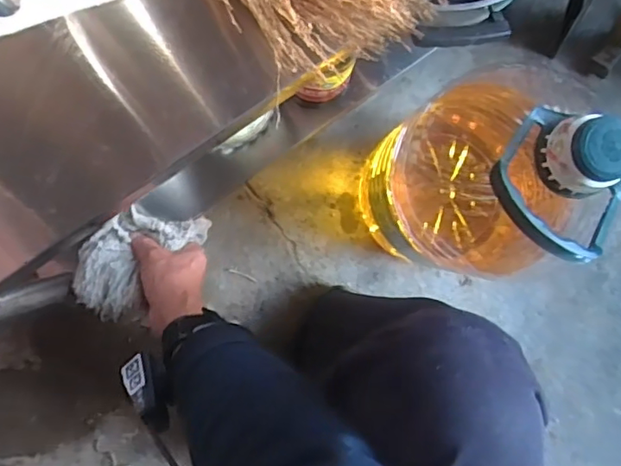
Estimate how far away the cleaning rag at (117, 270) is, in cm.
61.9
